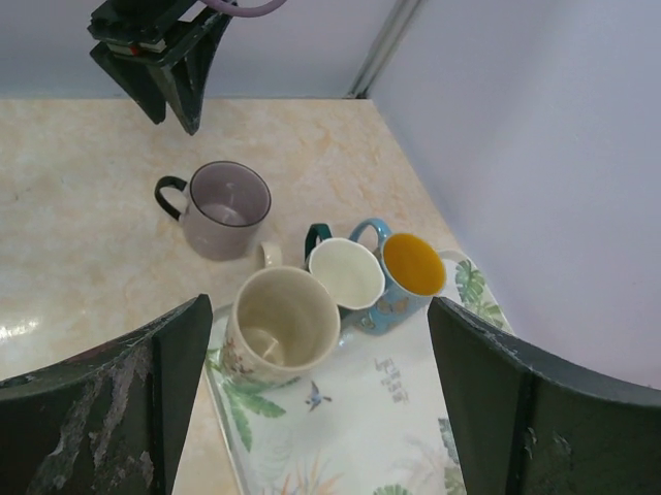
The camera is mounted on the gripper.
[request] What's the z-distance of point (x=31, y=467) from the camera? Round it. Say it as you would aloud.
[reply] Two inches.
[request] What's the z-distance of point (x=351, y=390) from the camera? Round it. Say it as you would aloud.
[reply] Nineteen inches.
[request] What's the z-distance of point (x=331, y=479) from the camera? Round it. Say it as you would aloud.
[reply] Sixteen inches.
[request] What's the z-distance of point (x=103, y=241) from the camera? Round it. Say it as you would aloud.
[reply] Eighteen inches.
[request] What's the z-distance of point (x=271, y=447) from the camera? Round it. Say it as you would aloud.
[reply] Sixteen inches.
